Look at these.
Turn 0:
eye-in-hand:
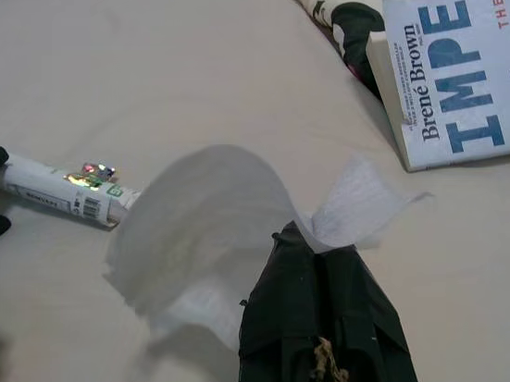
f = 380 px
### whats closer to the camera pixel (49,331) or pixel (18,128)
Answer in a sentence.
It looks like pixel (49,331) is nearer.

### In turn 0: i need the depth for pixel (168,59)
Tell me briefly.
Roughly 37.5 centimeters.

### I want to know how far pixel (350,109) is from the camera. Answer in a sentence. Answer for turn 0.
It's about 33.2 centimeters away.

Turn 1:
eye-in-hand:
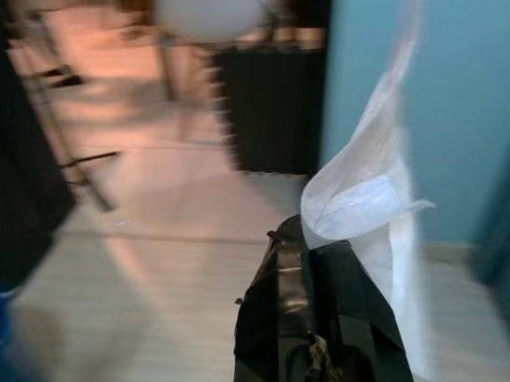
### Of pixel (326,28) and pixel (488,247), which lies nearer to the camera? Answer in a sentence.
The closer one is pixel (326,28).

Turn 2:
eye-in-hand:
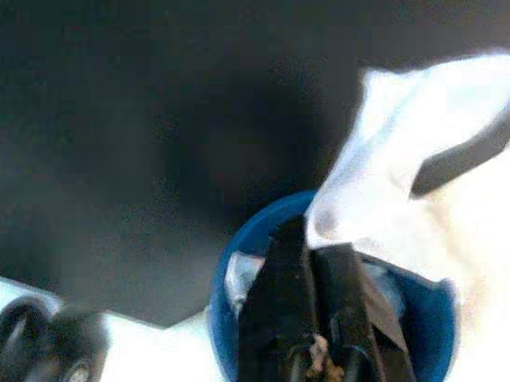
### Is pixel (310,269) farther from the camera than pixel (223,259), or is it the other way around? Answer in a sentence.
That would be pixel (223,259).

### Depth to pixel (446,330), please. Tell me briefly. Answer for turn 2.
39.7 centimeters or so.

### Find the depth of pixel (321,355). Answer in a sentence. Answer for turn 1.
The camera is 6.4 centimeters from pixel (321,355).

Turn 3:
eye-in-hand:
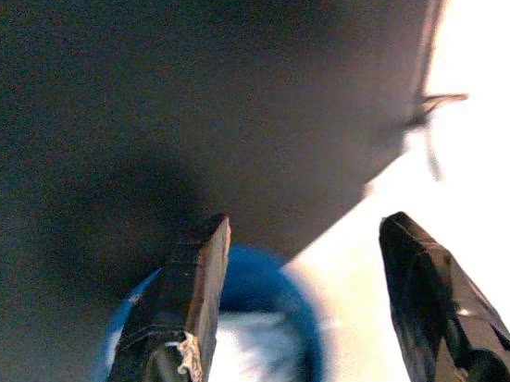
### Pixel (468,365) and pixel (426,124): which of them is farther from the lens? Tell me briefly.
Pixel (426,124), by depth.

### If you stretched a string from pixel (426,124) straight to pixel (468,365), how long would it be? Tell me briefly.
Close to 91.4 centimeters.

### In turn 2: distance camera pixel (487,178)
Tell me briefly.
Around 66.5 centimeters.

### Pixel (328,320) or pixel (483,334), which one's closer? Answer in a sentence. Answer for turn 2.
The closer one is pixel (328,320).

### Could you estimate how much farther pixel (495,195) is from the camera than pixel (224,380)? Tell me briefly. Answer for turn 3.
Approximately 30.5 centimeters.

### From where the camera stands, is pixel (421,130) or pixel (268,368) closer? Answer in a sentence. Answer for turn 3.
It looks like pixel (268,368) is nearer.

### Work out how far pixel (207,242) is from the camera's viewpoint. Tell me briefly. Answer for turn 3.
8.6 centimeters from the camera.

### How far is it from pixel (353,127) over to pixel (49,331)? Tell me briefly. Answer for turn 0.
Roughly 25.3 centimeters in a straight line.

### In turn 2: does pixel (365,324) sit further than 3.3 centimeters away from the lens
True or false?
true

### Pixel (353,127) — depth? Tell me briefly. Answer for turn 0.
31.3 centimeters.

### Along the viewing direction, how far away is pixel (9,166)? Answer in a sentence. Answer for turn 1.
I'd estimate 94.2 centimeters.

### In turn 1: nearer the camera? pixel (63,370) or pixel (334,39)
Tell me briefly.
Pixel (334,39), by the look of it.

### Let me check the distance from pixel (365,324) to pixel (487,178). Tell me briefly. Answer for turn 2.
Around 72.0 centimeters.

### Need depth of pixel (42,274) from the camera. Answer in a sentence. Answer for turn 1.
Pixel (42,274) sits about 103.1 centimeters away.

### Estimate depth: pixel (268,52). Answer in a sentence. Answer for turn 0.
It's 40.4 centimeters away.

